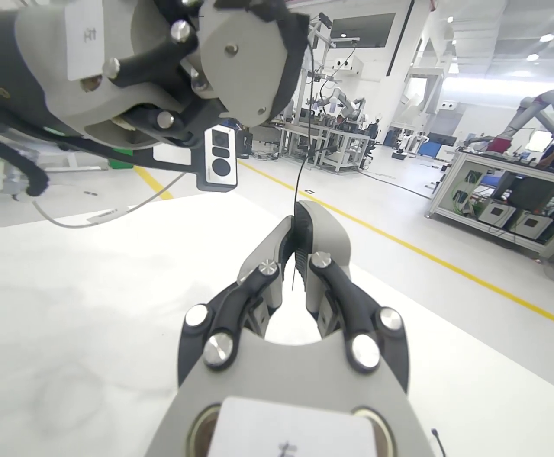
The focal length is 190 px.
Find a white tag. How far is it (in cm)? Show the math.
Location: (251, 427)
Edge pixels: (216, 426), (372, 426)
Apparent size = 372 - 216 = 156 px
Real size: about 3.4 cm
Depth = focal length * real size / apparent size = 190 * 3.4 / 156 = 4.1 cm
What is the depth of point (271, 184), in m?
2.716
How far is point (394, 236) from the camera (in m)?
2.049
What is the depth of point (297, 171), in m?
3.527
